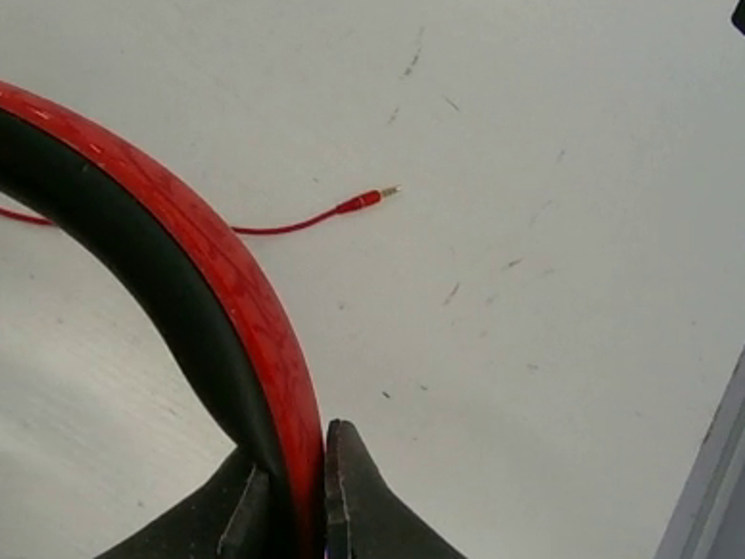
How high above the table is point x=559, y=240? 0.0 cm
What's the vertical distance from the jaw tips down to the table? 22.4 cm
